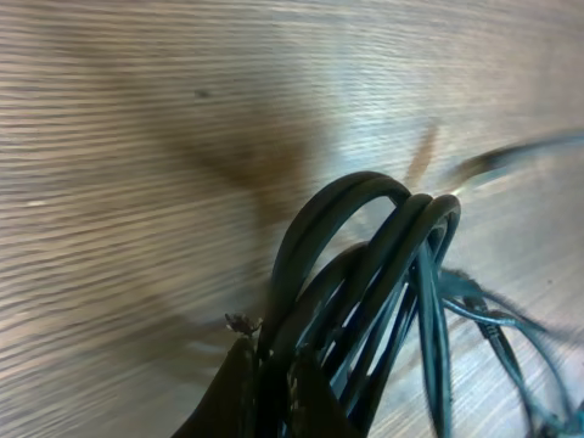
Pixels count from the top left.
(1) From this vantage point, how far off is the spot at pixel (522, 313) in cm? Tell me briefly.
Solution: It's 36.9 cm away.
(2) Which has the larger distance to the camera, the spot at pixel (346, 302) or the spot at pixel (545, 174)? Tell me briefly.
Solution: The spot at pixel (545, 174).
(3) what is distance of the spot at pixel (213, 24) to the camera
Report lengths in cm. Tell me briefly.
Solution: I'd say 12.8 cm.
(4) Judging by depth only, is the spot at pixel (498, 169) nearer to the viewer than the spot at pixel (563, 351)? (Y/N)
Solution: Y
(5) How far is the spot at pixel (167, 155) from where the picture was taken in cm? Tell me briefly.
Solution: Roughly 12.7 cm from the viewpoint.
(6) Roughly how far is the spot at pixel (563, 351) from the spot at pixel (167, 155) in the actual scene in cm? Tell me briefly.
Solution: My estimate is 54.8 cm.
(7) How long would a straight line from the spot at pixel (545, 174) to the spot at pixel (213, 24) be in cm? Tell me briefly.
Solution: 31.2 cm
